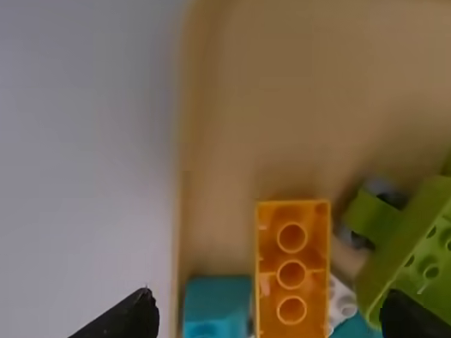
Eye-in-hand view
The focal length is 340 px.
### Question for the scene: gripper goes 2 cm ahead in its facing direction — is the orange brick at [291, 236] still beyond it? (Y/N)
Y

### Is the orange brick at [291, 236] leftward or rightward of the gripper?
right

